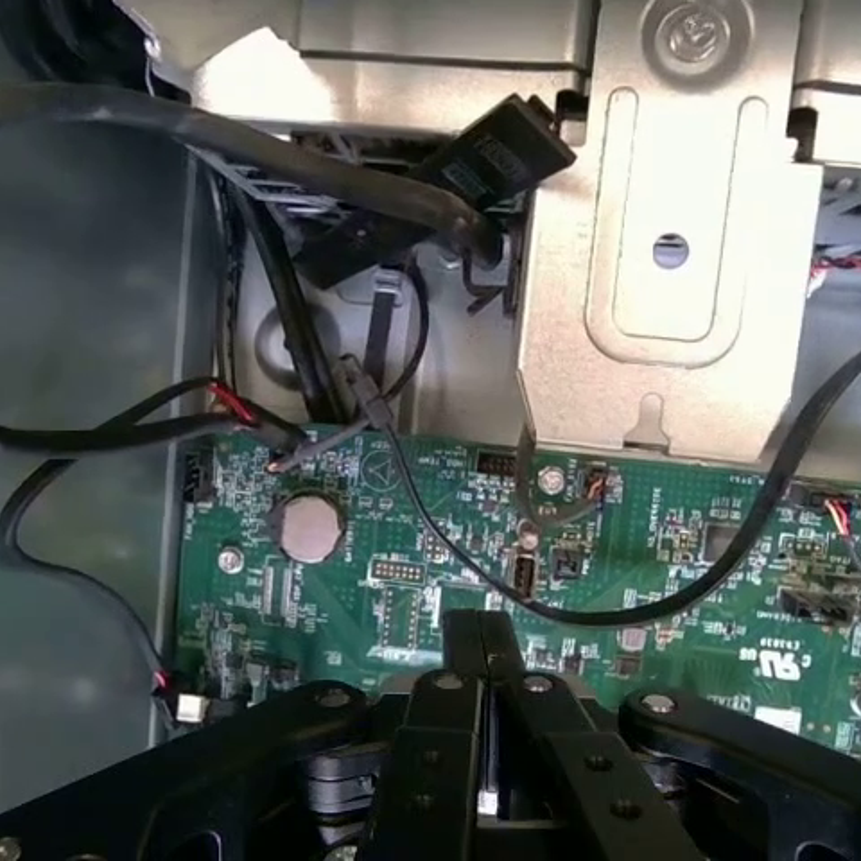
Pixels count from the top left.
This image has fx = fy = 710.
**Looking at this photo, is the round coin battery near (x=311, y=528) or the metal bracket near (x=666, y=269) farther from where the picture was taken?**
The round coin battery

